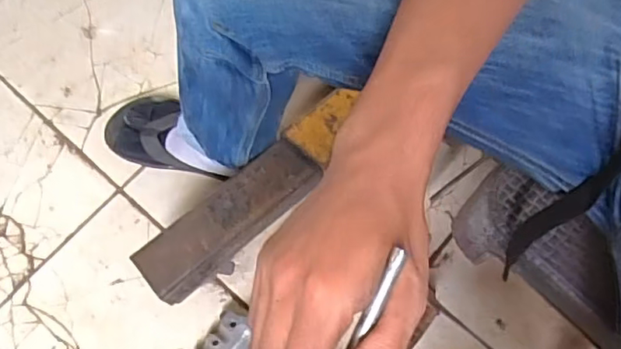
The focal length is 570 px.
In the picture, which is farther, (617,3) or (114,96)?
(114,96)

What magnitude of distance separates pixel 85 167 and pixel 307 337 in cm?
69.3

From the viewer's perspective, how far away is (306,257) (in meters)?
0.256

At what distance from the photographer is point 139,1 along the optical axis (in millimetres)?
936

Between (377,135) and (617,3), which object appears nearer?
(377,135)

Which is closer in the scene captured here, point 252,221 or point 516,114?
point 516,114

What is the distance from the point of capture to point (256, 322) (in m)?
0.277

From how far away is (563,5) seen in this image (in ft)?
1.299

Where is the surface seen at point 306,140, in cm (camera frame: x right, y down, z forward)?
(-0.4, -4.0, 67.8)

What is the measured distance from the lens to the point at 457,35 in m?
0.303

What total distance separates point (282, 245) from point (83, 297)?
60.2 centimetres

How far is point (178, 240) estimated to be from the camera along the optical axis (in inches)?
25.23

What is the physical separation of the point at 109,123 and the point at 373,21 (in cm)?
58.3

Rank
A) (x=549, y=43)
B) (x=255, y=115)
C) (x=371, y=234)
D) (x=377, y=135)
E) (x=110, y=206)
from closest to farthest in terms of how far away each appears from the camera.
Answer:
1. (x=371, y=234)
2. (x=377, y=135)
3. (x=549, y=43)
4. (x=255, y=115)
5. (x=110, y=206)

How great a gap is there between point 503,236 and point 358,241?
322 millimetres

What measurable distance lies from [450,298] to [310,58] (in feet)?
1.601

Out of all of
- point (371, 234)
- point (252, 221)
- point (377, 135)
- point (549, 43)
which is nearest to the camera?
point (371, 234)

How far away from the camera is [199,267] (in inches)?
25.34

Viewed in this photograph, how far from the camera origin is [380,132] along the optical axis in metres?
0.291

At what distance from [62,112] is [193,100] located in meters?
0.378

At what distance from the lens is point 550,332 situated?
75.8 cm

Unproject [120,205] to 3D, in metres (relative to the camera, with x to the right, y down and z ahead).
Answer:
(-0.276, 0.045, 0.823)

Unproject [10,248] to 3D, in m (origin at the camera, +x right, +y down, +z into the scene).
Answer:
(-0.423, 0.104, 0.802)
